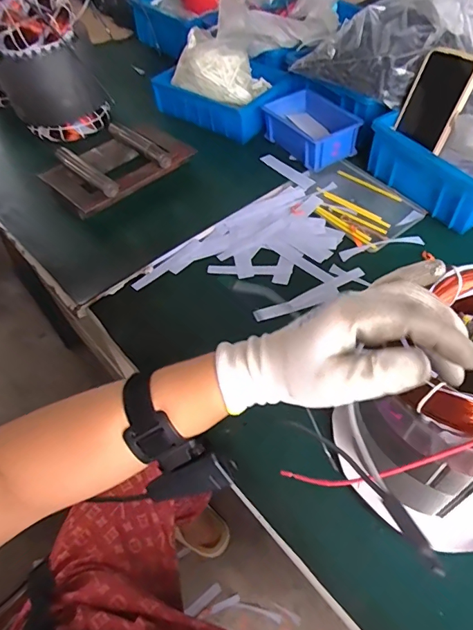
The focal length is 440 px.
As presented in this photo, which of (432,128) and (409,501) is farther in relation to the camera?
(432,128)

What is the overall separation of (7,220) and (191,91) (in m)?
0.366

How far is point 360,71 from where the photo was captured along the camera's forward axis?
0.634 metres

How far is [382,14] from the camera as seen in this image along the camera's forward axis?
0.660 meters

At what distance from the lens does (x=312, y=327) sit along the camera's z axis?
26.8 centimetres

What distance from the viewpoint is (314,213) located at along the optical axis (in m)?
0.634

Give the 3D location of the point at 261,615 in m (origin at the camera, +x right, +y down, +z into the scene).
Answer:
(0.058, 0.682, 0.979)

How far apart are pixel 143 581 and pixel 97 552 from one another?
0.077 meters

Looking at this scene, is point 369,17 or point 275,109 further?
point 275,109

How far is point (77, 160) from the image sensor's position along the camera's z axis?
2.329ft

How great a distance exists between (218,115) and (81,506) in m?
0.643

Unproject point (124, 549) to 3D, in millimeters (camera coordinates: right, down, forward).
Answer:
(-142, 300, 566)

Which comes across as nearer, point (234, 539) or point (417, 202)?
point (417, 202)

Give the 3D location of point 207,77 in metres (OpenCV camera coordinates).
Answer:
(-0.047, -0.390, 0.741)

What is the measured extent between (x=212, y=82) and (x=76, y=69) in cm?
22.0

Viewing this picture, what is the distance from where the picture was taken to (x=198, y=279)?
1.915 ft

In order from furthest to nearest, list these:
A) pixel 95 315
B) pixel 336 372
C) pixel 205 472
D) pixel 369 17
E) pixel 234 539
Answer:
pixel 234 539, pixel 369 17, pixel 95 315, pixel 205 472, pixel 336 372

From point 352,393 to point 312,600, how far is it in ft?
3.173

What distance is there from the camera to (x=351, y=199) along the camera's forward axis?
655 millimetres

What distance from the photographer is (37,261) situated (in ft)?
2.099

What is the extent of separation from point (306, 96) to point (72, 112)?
416mm

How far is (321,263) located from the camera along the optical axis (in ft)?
1.899

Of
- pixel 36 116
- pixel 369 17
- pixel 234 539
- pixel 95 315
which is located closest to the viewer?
pixel 95 315
